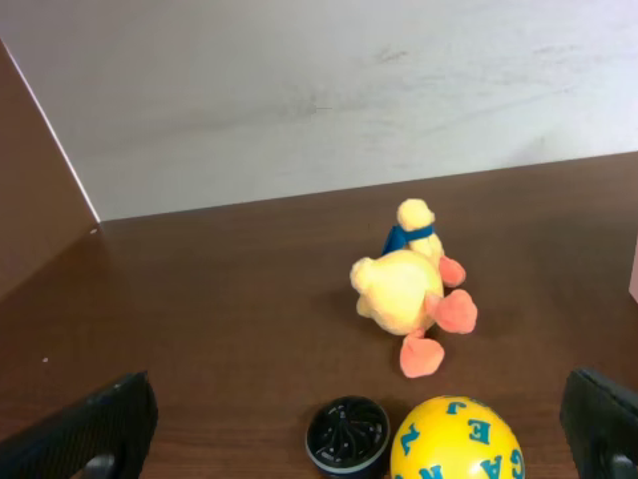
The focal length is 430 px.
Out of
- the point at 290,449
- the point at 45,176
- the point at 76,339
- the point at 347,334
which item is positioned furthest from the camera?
the point at 45,176

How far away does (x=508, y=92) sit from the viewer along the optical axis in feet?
1.752

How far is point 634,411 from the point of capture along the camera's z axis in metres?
0.067

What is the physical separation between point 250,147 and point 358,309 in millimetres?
367

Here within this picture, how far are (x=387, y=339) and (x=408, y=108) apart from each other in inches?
13.63

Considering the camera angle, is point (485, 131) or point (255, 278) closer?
point (255, 278)

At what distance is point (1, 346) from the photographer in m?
0.490

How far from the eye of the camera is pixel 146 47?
605 millimetres

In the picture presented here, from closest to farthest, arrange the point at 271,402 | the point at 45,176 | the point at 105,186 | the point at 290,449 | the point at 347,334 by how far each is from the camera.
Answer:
the point at 290,449, the point at 271,402, the point at 347,334, the point at 45,176, the point at 105,186

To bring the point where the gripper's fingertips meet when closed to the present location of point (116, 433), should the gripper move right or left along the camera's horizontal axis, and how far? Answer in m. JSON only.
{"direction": "left", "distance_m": 0.047}

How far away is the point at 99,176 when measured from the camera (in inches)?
28.52

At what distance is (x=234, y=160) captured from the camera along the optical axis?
660 millimetres

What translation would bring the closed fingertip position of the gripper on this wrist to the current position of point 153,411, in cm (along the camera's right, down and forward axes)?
(-4.5, 0.5, 0.6)

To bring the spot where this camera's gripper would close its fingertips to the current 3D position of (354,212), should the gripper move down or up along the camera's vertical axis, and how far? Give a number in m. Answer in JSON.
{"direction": "up", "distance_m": 0.070}

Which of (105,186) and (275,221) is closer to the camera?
(275,221)

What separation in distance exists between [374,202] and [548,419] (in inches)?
14.70

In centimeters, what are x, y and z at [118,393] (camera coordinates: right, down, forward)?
(-3.8, 3.0, 8.7)

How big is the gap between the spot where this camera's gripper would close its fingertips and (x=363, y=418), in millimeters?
183

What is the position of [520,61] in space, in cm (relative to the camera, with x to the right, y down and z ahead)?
(25.1, -22.2, 51.4)

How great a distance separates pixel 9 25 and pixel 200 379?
0.584 meters

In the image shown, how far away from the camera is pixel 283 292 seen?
0.448 m

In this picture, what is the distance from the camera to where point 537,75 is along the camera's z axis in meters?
0.517

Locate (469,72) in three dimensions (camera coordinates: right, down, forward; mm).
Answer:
(192, -213, 532)

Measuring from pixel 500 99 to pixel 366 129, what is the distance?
0.182 metres

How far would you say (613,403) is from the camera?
0.072 meters

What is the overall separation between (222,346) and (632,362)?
12.71 inches

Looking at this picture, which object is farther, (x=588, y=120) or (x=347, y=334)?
(x=588, y=120)
